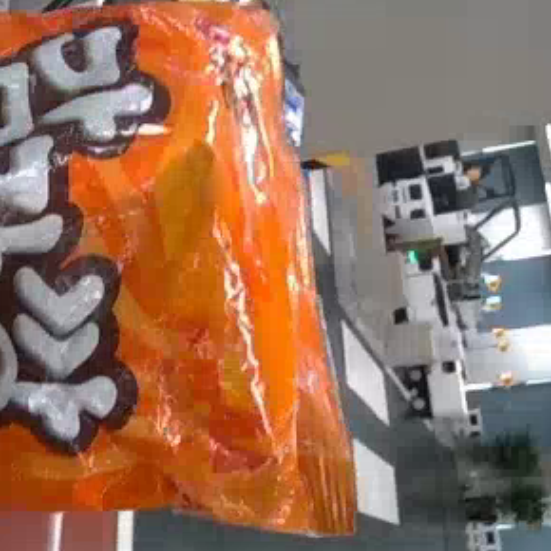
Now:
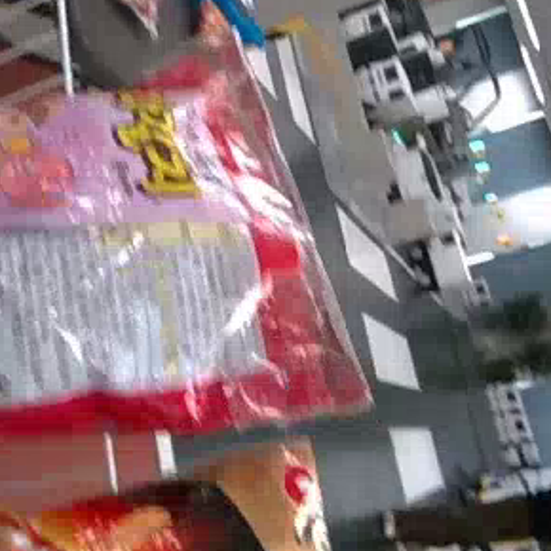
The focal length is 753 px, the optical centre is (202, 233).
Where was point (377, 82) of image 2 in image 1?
[400, 199]
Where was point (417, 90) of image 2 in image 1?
[438, 212]
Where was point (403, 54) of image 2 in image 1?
[430, 174]
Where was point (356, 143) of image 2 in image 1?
[371, 261]
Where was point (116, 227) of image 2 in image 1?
out of view
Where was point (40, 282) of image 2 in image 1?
out of view
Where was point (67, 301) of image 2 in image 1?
out of view
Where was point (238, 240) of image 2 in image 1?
out of view
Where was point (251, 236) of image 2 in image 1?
out of view
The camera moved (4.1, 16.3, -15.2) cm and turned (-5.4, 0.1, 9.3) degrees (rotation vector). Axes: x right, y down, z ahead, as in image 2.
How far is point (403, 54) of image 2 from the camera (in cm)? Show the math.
Same point in image 1: (430, 174)
Lens distortion: small
Without the rotation = (430, 174) rotated by (5.4, -0.1, -9.3) degrees = (413, 66)
Disparity in y = 66 − 54 = 12 px
Pixels from centre = 66 − 233 = -167 px
Depth = (focal length × move down − pixels from centre × move ahead) ÷ disparity = (753 × 16.3 − (-167) × (-15.2)) ÷ 12 = (12273.9 − 2538.4) ÷ 12 = 9735.5 ÷ 12 = 811.3 cm
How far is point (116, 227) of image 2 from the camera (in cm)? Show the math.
Same point in image 1: out of view, so can't triangulate
Depth by eye ≈ 26.4 cm
